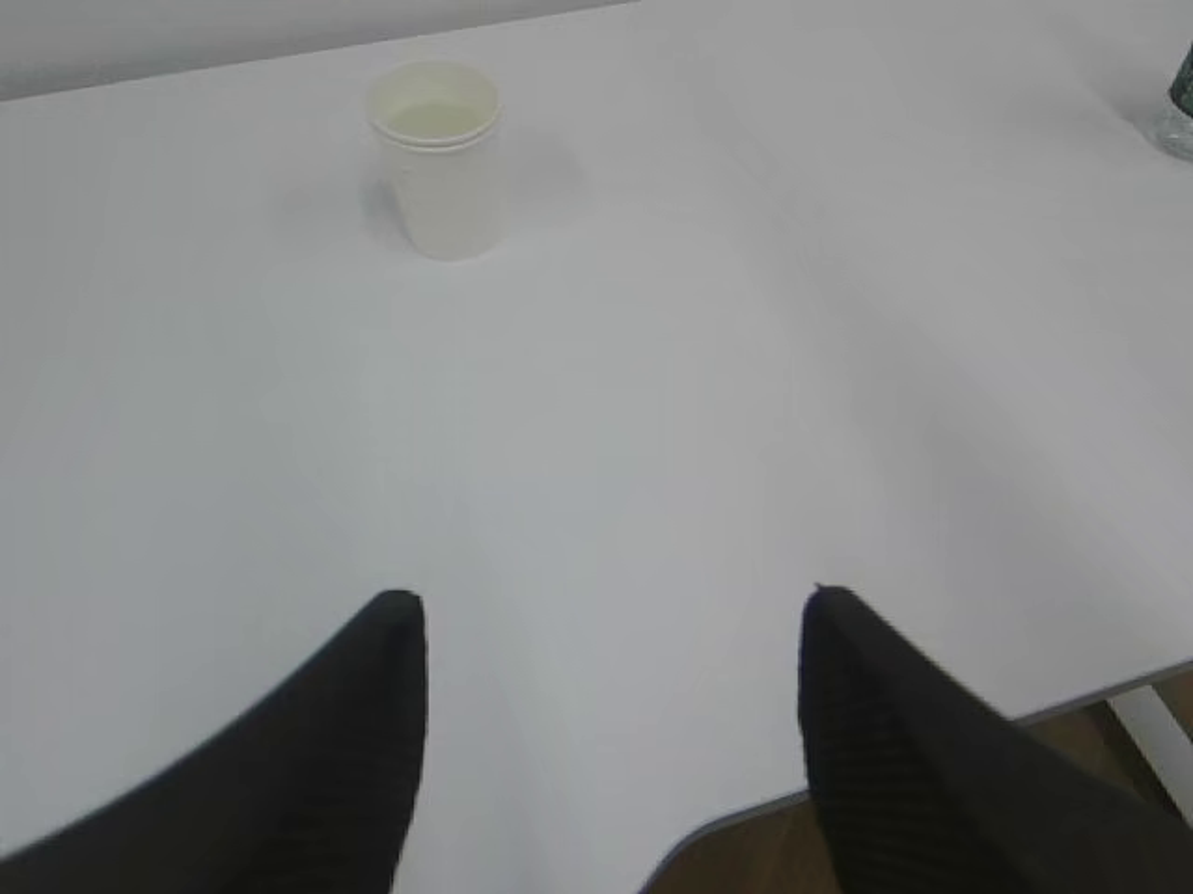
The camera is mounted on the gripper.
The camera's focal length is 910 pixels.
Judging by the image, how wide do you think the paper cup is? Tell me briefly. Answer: About 2.3 inches, judging by the image.
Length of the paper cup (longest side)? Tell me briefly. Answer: Estimated 4.1 inches.
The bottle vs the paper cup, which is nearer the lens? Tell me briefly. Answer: The closer one is the paper cup.
